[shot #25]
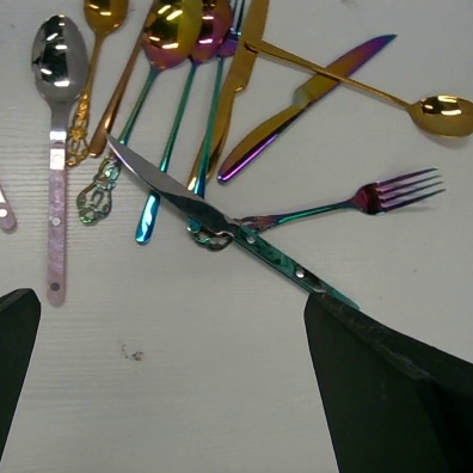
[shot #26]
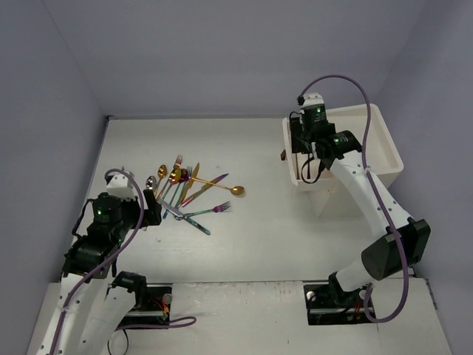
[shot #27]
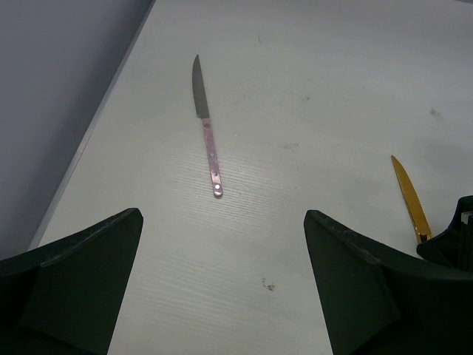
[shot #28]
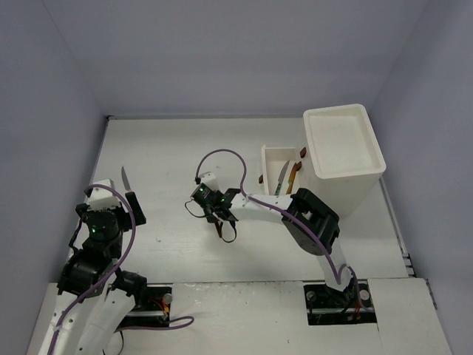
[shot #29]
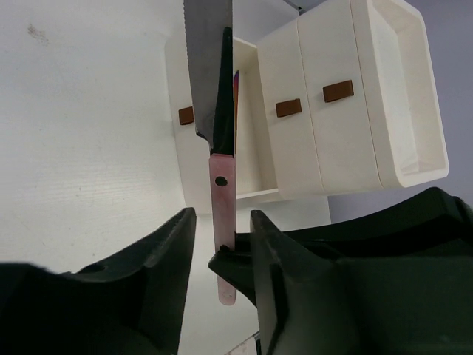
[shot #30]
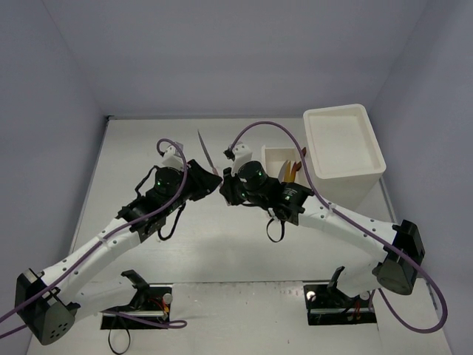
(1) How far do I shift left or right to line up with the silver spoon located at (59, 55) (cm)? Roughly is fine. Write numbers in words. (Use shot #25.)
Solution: left nine centimetres
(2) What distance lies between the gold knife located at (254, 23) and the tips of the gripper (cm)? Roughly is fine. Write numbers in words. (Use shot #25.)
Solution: thirty-two centimetres
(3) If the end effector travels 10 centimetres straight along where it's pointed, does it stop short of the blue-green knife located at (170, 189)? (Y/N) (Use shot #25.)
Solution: Y
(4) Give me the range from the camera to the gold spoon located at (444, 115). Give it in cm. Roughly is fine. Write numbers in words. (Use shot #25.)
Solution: thirty-nine centimetres
